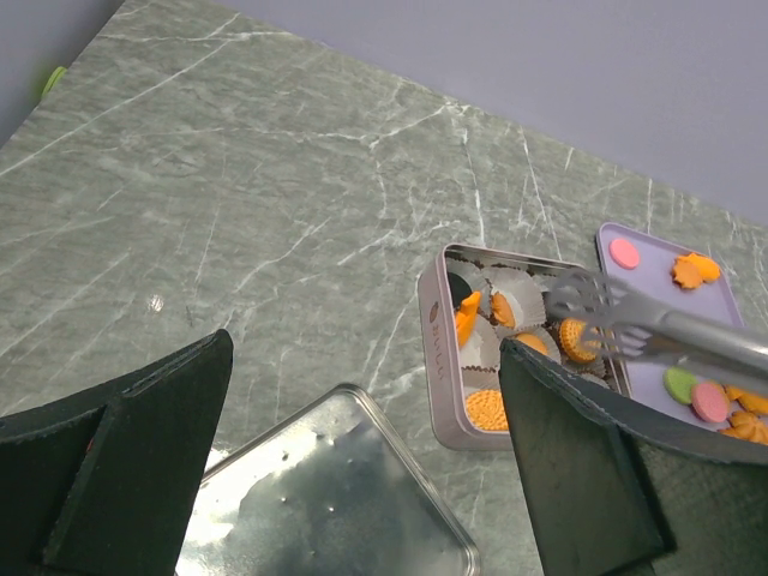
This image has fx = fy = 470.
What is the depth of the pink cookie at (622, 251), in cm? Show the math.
Real size: about 4.5 cm
Edge pixels: (612, 241), (636, 265)
Size in pixels = sqrt((636 - 612)^2 + (265 - 241)^2) = 34 px
Depth = focal length * real size / size in pixels = 470 * 4.5 / 34 = 62.2 cm
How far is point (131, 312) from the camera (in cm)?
37.4
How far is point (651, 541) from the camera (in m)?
0.066
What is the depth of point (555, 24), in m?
0.577
